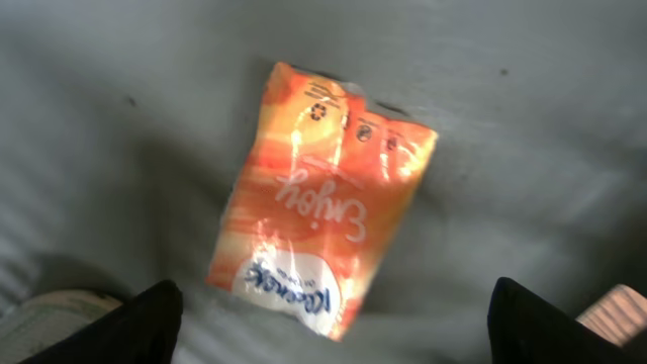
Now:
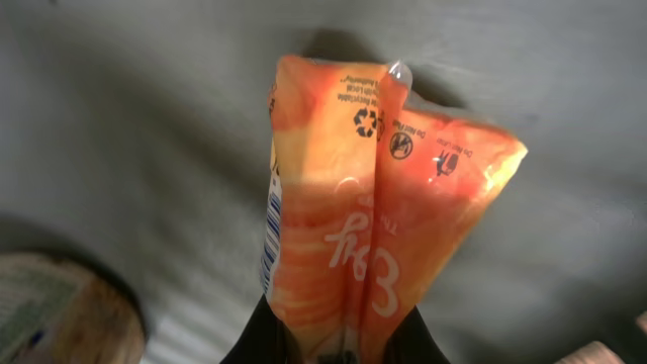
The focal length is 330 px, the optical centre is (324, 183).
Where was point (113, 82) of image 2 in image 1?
[163, 151]
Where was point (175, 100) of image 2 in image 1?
[208, 163]
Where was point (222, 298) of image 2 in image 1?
[233, 329]
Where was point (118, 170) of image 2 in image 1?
[157, 217]
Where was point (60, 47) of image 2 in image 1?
[128, 127]
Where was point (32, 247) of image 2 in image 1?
[75, 284]
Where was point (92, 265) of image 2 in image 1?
[123, 300]
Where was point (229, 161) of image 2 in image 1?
hidden
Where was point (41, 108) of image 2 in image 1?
[106, 170]
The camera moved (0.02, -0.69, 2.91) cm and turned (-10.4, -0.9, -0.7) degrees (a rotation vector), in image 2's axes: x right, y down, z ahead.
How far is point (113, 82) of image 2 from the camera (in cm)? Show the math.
Match in image 1: (163, 151)
Lens distortion: small
Without the rotation = (163, 151) rotated by (10.4, 0.9, 0.7) degrees = (165, 87)
Shift in x = 165 - 113 = 52 px
Pixels from centre = 165 - 324 = -159 px
Depth = (focal length * move right - pixels from centre * move ahead) / shift = (330 * 0.02 - (-159) * 2.91) / 52 = (6.6 - (-462.69)) / 52 = 469.29 / 52 = 9.0 cm
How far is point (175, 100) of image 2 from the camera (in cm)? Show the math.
Match in image 1: (208, 163)
Lens distortion: small
Without the rotation = (208, 163) rotated by (10.4, 0.9, 0.7) degrees = (211, 100)
Shift in x = 211 - 175 = 36 px
Pixels from centre = 211 - 324 = -113 px
Depth = (focal length * move right - pixels from centre * move ahead) / shift = (330 * 0.02 - (-113) * 2.91) / 36 = (6.6 - (-328.83)) / 36 = 335.43 / 36 = 9.3 cm
